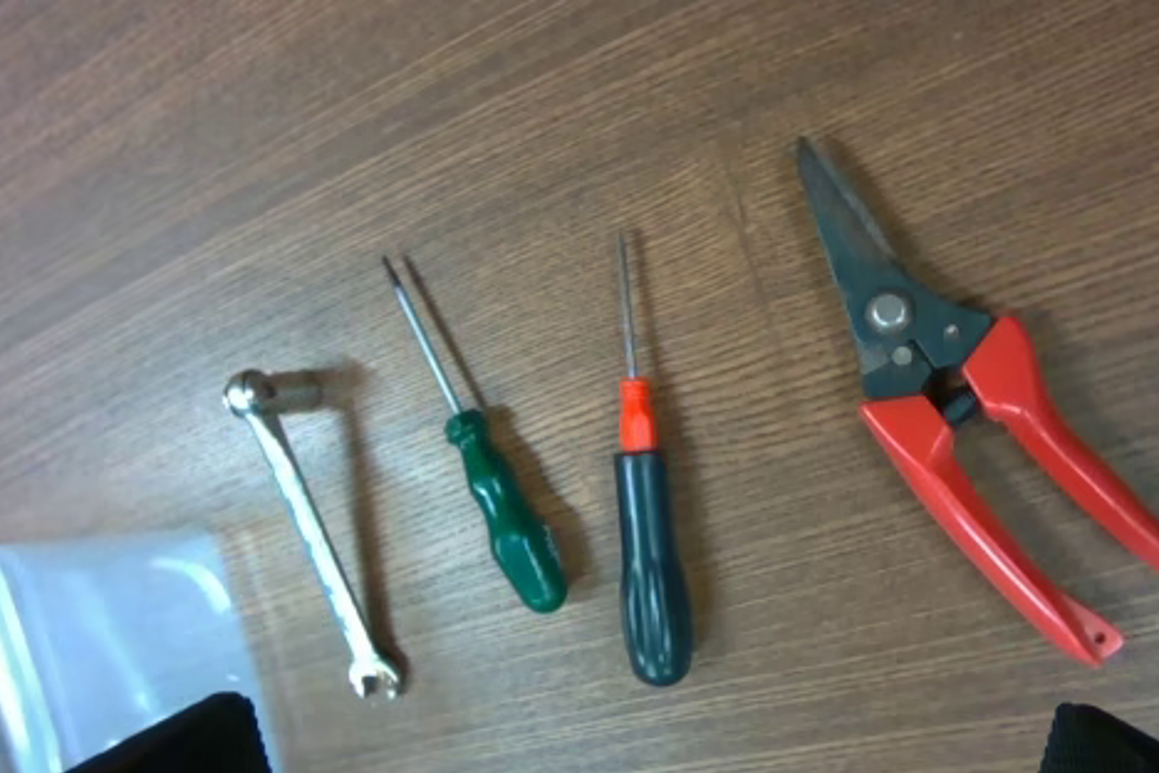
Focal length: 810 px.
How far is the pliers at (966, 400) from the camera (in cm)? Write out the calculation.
Actual size ≈ 5.0 cm
Edge pixels: (892, 461), (1031, 347)
Size in the image = √((1031 - 892)² + (461 - 347)²) = 180 px
Depth = focal length · actual size / size in the image = 810 · 5.0 / 180 = 22.5 cm
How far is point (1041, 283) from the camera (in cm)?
23.6
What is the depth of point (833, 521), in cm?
25.5
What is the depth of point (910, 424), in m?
0.234
